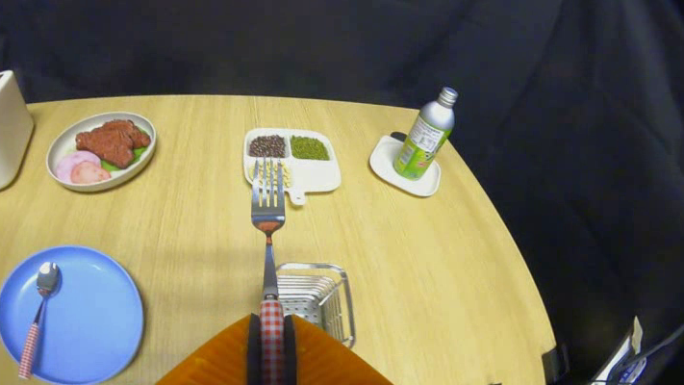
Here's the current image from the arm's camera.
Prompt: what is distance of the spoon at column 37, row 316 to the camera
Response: Close to 205 mm.

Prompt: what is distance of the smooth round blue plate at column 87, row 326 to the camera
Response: Close to 236 mm.

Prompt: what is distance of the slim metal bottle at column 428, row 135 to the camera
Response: Close to 484 mm.

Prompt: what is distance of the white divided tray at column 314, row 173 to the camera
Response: Close to 508 mm.

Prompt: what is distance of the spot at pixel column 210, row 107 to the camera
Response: Close to 610 mm.

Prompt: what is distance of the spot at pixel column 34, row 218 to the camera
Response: Close to 300 mm.

